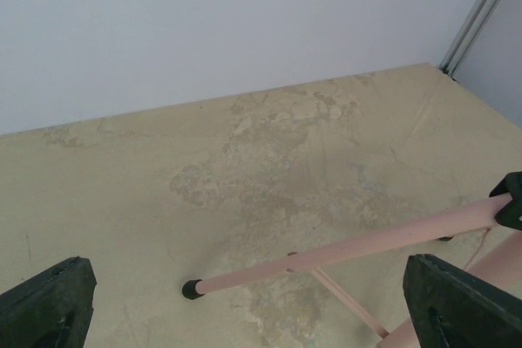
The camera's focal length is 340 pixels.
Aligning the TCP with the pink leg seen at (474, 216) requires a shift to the right.
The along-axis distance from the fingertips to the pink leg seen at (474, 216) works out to 0.068 metres.
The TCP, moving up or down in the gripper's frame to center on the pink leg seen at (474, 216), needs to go 0.029 metres down.
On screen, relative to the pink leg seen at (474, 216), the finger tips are lower.
